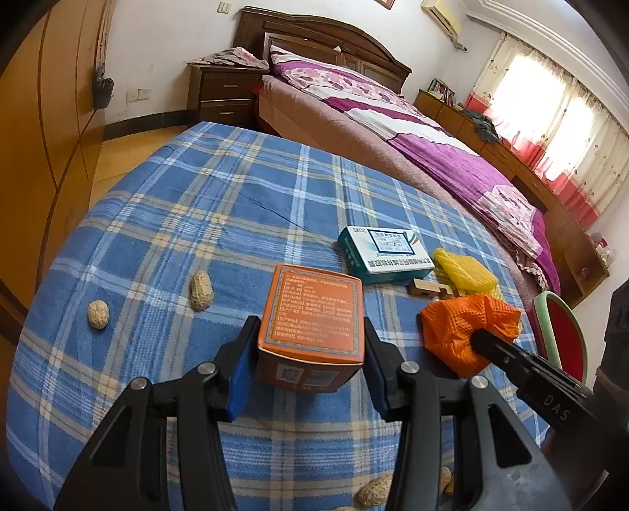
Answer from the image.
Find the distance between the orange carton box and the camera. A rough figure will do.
4 in

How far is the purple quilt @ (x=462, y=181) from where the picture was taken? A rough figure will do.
29 in

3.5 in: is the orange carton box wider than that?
No

